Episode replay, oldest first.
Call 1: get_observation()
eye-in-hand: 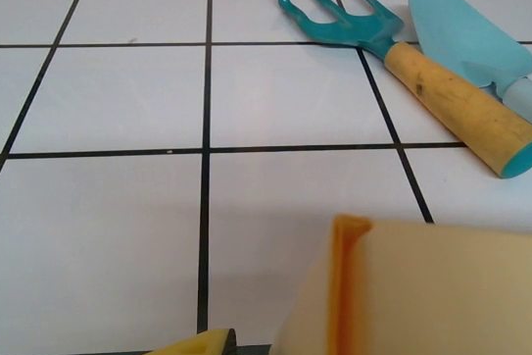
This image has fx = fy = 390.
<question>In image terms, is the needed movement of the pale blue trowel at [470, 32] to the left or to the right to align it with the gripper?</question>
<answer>left</answer>
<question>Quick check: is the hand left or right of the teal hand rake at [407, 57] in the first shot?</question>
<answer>left</answer>
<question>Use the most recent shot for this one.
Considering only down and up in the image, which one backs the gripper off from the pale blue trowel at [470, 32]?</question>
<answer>down</answer>
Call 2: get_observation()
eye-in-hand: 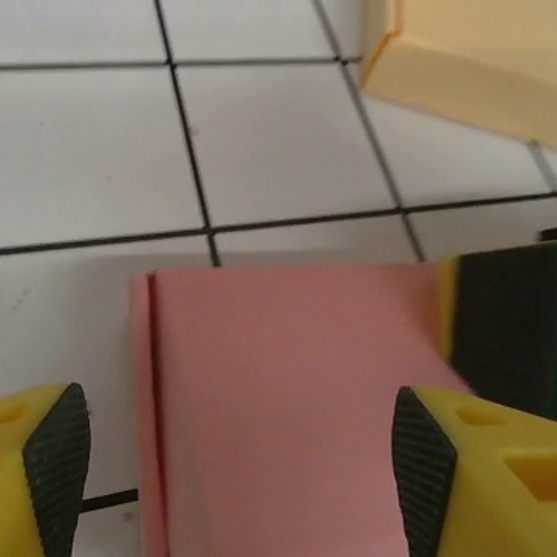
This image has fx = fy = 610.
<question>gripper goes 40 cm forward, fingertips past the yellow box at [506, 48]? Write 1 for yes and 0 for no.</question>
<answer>1</answer>
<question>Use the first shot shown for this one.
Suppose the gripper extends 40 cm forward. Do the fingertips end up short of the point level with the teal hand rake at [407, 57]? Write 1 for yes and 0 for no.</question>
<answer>0</answer>
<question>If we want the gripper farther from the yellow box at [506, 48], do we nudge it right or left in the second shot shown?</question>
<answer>left</answer>
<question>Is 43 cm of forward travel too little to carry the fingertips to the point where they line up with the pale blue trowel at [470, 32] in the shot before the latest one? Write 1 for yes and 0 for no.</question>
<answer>0</answer>
